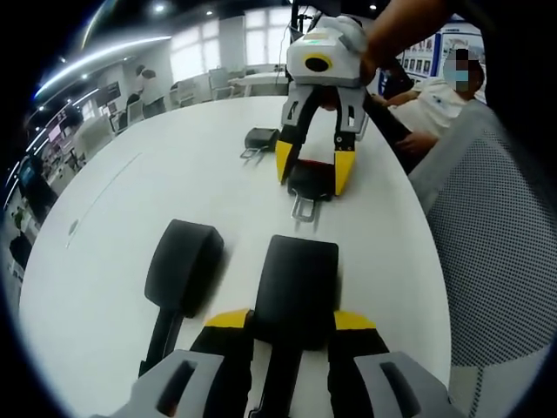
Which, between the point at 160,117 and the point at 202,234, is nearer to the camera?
the point at 202,234

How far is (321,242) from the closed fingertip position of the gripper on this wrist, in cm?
5.0

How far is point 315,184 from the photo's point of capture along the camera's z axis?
0.180 m

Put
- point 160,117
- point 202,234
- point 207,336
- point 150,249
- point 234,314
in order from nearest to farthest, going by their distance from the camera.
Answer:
1. point 207,336
2. point 234,314
3. point 202,234
4. point 150,249
5. point 160,117

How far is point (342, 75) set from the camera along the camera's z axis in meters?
0.134

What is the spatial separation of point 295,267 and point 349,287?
54mm

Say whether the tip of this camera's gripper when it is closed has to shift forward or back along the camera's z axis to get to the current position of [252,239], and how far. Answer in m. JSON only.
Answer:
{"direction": "forward", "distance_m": 0.047}

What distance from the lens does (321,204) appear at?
0.627ft

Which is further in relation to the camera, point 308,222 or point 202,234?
point 308,222

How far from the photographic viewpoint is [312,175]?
0.596ft

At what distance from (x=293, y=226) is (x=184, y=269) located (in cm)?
10.2

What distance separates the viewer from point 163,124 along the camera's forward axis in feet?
1.592

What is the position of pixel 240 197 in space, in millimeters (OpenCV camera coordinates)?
(-51, -29, 199)

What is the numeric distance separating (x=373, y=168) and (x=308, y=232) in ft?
0.520

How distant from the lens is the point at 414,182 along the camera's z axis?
226mm

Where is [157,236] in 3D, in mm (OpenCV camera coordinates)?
(-141, 14, 164)

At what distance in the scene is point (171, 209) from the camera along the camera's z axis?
19.0cm

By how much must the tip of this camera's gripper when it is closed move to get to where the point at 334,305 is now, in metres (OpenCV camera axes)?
(0.031, 0.001, 0.007)

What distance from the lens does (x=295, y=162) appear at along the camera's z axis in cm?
20.0

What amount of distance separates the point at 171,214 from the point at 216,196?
6.0 centimetres

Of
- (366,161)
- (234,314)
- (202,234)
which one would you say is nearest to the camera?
(234,314)

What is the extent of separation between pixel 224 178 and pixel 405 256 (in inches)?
8.97

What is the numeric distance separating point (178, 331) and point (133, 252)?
0.108 m

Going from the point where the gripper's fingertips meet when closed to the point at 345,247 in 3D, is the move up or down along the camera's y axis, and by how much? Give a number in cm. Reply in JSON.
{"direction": "up", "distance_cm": 3.7}

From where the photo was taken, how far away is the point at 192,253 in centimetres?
11.9

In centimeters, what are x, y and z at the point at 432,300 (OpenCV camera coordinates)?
(12.8, 6.8, 11.4)

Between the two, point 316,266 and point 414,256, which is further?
point 414,256
